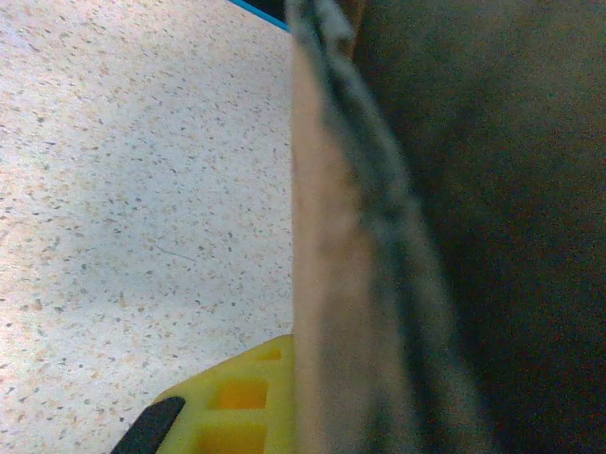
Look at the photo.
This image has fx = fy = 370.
The actual distance between pixel (x=169, y=142) and pixel (x=17, y=405) is close to 18 centimeters.
Of pixel (x=17, y=405) and pixel (x=124, y=180), the more remote from the camera is pixel (x=124, y=180).
From the lens, pixel (x=160, y=196) is about 25 centimeters away.
